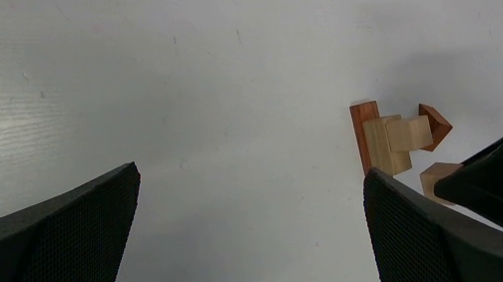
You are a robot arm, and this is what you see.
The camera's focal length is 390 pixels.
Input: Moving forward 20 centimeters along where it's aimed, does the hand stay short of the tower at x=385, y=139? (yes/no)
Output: no
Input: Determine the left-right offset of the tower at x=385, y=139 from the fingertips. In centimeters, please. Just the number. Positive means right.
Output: 12.8
